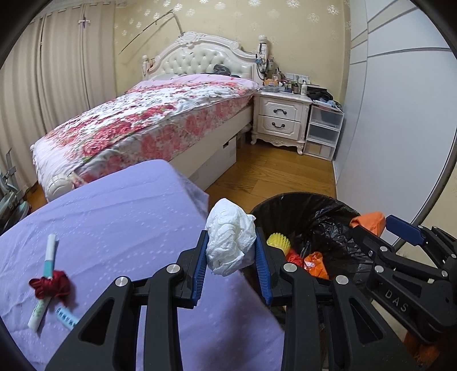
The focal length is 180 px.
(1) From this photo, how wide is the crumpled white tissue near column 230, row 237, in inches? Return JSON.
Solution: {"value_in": 1.1}
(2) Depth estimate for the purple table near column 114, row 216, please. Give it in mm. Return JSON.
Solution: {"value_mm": 202}
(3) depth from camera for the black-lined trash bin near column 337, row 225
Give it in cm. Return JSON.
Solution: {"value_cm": 32.2}
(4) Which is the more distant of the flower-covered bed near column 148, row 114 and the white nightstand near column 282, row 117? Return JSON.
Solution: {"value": "white nightstand"}
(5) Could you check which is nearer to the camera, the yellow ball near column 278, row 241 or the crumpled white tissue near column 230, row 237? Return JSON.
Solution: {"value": "crumpled white tissue"}
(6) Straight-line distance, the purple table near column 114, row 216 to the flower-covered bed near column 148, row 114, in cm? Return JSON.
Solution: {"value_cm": 57.1}
